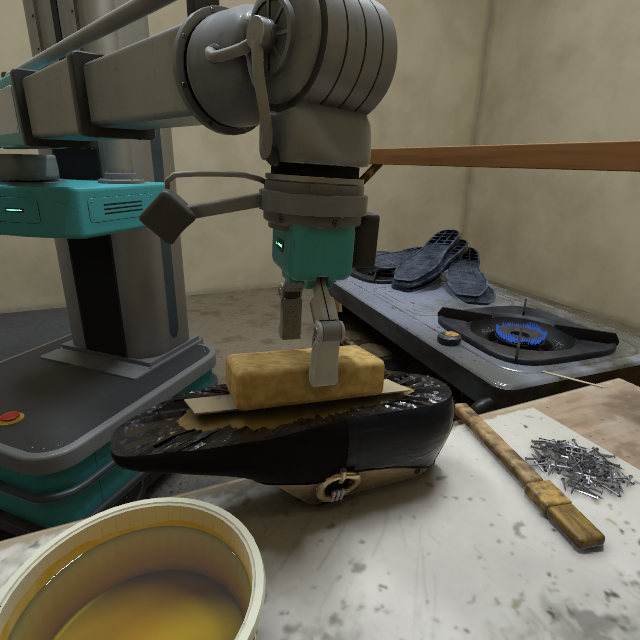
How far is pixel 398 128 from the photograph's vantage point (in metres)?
2.854

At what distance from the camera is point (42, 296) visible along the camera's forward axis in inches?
91.67

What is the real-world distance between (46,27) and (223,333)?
134.1 cm

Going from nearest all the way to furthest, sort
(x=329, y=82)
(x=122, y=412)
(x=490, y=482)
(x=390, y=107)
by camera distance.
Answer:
(x=329, y=82) < (x=490, y=482) < (x=122, y=412) < (x=390, y=107)

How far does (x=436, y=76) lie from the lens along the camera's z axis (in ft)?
9.339

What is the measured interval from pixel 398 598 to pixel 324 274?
7.97 inches

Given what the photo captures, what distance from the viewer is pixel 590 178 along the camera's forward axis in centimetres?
239.0

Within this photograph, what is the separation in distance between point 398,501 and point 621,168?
24.14 inches

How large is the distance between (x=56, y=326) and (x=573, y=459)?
2286 millimetres

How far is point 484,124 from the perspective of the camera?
3.015 metres

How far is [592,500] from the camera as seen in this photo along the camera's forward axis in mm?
349

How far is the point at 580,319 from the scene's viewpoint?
0.776 metres

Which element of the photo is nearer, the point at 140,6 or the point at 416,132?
the point at 140,6

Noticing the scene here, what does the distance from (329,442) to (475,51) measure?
3.355m

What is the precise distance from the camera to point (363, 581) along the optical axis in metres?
0.278

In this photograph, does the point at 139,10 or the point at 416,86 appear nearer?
the point at 139,10

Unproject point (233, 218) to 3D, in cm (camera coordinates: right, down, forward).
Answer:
(-51.2, -60.0, 260.6)

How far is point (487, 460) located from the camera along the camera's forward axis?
394 millimetres

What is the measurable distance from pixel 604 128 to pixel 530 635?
2721 millimetres

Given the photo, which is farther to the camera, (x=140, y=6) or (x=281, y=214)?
(x=140, y=6)

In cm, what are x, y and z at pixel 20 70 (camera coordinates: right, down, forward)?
(-39.5, -32.9, 58.1)

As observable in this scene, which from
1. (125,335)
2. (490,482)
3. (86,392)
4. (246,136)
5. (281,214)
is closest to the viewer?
(281,214)

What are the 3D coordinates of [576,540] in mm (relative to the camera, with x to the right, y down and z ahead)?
(176, 151, 302)
